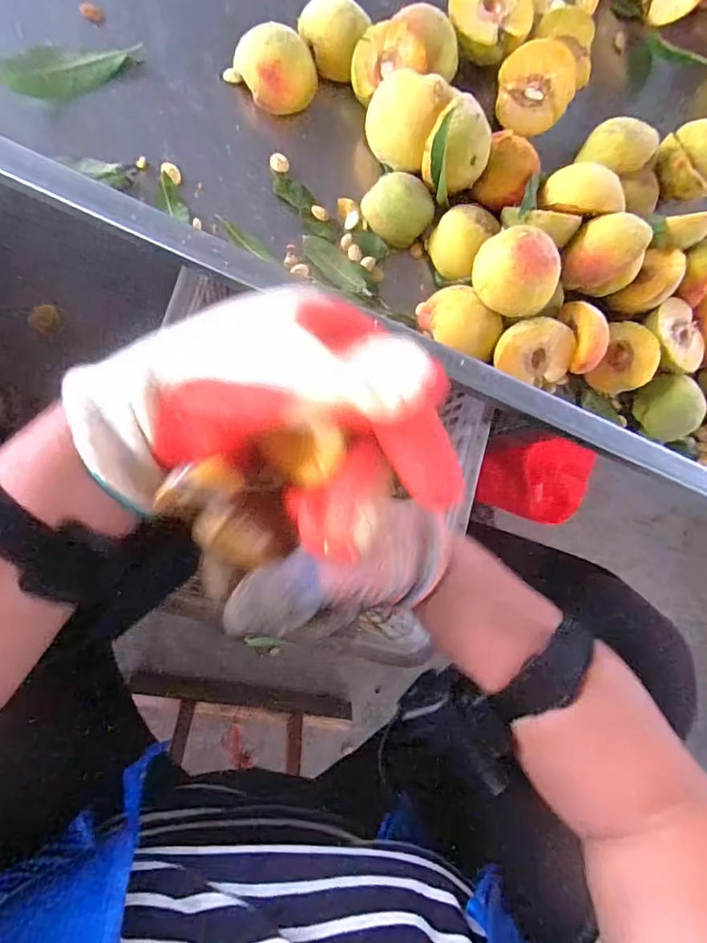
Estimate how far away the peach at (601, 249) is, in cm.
37.4
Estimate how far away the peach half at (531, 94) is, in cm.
40.5
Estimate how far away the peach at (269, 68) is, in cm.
36.5
